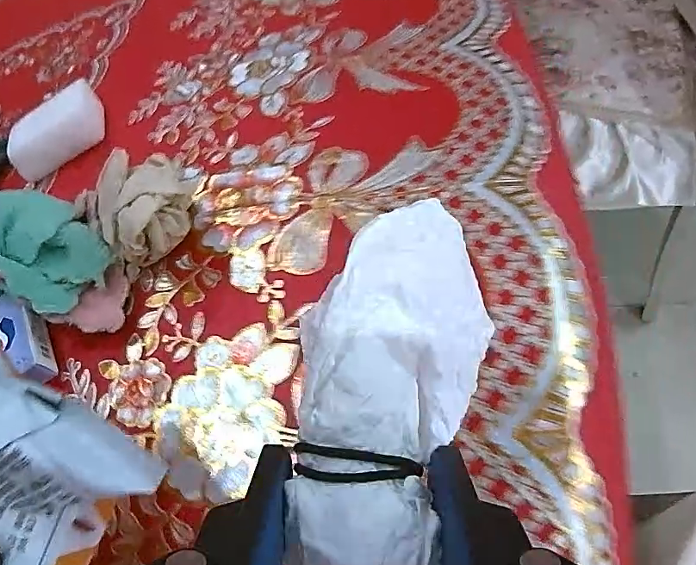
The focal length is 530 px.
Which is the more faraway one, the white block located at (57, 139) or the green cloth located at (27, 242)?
The white block
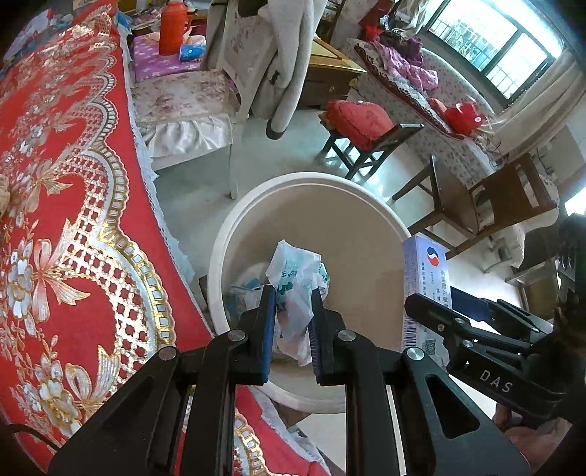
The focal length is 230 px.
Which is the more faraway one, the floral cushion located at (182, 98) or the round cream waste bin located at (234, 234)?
The floral cushion
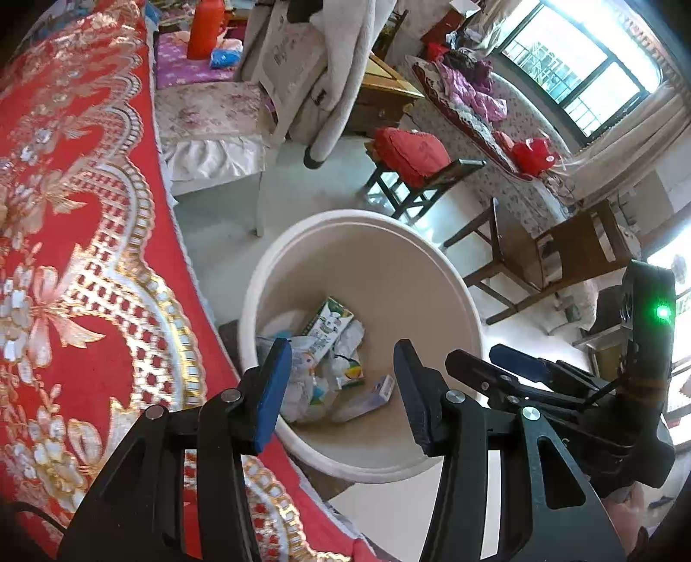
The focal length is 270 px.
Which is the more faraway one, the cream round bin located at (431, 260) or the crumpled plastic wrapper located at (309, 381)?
The crumpled plastic wrapper
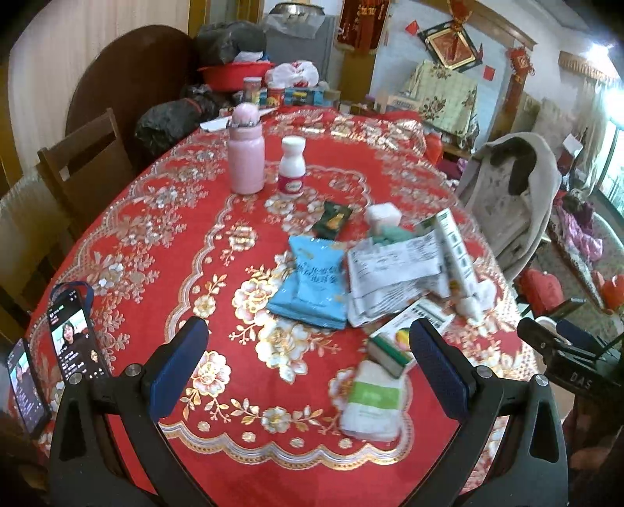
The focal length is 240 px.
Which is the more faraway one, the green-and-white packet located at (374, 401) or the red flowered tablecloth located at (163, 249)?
The red flowered tablecloth
